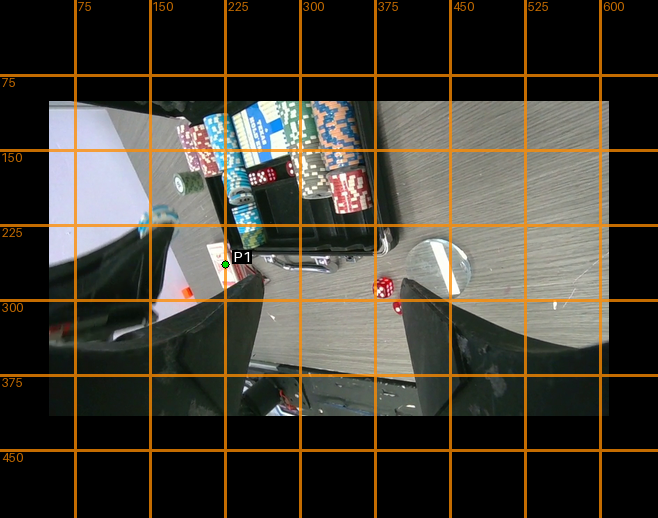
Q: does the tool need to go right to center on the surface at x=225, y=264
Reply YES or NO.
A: NO
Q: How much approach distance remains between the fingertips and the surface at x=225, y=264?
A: around 24.5 centimetres
